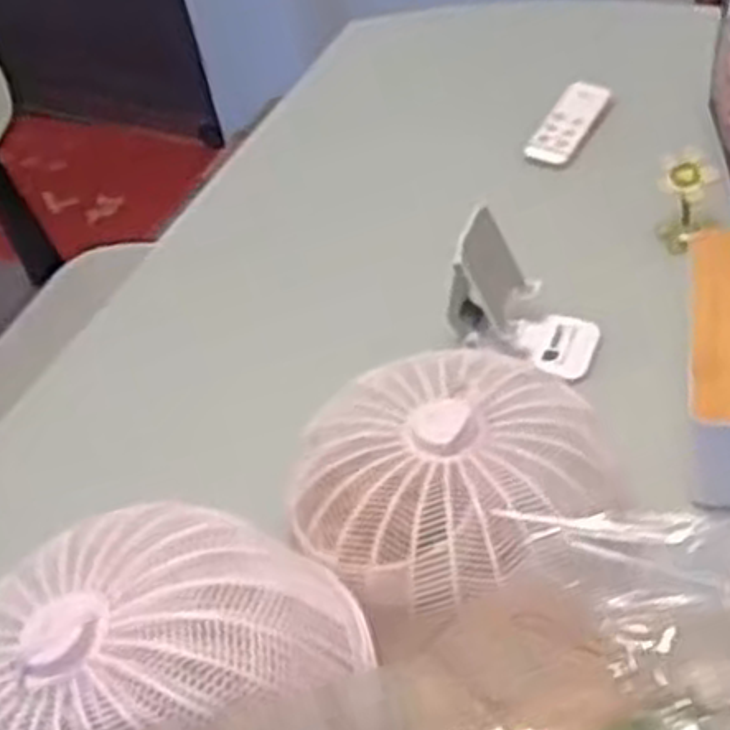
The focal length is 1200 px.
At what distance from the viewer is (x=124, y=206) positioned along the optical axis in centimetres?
268.3

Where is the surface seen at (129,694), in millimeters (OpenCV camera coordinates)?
(-120, 171, 632)

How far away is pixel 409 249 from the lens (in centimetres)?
109.4

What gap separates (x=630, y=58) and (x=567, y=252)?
37.1cm

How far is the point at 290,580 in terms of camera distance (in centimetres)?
70.0

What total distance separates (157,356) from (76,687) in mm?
442

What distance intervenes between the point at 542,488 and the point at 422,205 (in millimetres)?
444

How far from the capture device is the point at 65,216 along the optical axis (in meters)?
2.64

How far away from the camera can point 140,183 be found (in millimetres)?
2698

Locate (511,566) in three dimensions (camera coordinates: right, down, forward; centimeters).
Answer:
(9.1, 12.5, 73.4)

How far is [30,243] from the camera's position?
5.710 feet

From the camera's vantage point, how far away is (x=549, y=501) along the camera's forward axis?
0.75 meters

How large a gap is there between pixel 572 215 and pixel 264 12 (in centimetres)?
133.2

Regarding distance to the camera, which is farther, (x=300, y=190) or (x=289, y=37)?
(x=289, y=37)

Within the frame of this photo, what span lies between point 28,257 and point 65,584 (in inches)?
45.11

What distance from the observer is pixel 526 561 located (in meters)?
0.73

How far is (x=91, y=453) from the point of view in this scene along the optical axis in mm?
988

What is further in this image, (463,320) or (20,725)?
(463,320)

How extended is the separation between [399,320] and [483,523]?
338mm

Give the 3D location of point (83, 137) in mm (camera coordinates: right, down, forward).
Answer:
(-571, -465, 2631)

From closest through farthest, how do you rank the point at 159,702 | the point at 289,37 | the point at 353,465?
the point at 159,702, the point at 353,465, the point at 289,37

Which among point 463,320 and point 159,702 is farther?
point 463,320

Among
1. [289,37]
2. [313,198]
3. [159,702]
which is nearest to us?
[159,702]
